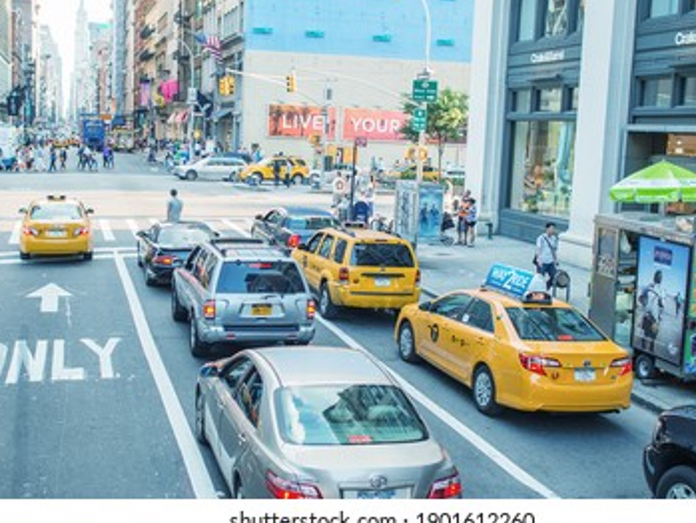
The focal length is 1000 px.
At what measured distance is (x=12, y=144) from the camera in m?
64.9

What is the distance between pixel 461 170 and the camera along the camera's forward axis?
6646 centimetres

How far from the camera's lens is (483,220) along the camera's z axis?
32.3 metres

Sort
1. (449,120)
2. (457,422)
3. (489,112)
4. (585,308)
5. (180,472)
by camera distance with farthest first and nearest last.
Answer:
(449,120), (489,112), (585,308), (457,422), (180,472)

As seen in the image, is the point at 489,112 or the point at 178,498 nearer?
the point at 178,498

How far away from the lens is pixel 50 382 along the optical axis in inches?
516

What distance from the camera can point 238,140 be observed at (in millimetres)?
77248

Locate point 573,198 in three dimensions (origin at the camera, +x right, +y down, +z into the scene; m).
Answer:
(5.83, -1.63, 25.81)

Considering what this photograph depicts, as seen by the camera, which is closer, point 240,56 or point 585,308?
point 585,308

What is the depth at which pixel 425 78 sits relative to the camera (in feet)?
118

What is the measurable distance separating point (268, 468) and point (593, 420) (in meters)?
6.18

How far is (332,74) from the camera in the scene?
73.9 meters

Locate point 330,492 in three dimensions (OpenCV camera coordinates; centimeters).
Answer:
(-12, 161, 703)

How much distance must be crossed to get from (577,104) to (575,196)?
9.09 ft

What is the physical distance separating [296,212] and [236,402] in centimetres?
1715

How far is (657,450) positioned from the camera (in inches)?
333

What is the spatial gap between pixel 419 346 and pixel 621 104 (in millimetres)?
12209

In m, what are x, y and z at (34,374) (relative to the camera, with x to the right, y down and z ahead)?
(-4.16, 1.50, 13.51)

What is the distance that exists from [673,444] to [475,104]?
25.1 meters

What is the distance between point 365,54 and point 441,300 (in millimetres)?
63960

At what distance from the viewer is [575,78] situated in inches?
1053

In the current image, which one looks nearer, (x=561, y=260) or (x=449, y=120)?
(x=561, y=260)

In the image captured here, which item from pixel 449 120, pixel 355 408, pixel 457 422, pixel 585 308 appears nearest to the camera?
pixel 355 408
